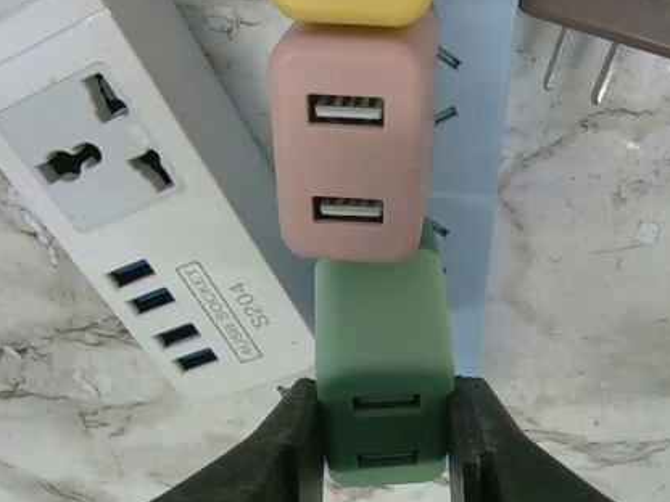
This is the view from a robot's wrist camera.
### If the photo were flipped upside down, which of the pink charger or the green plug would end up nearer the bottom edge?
The pink charger

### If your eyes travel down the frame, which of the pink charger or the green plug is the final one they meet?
The green plug

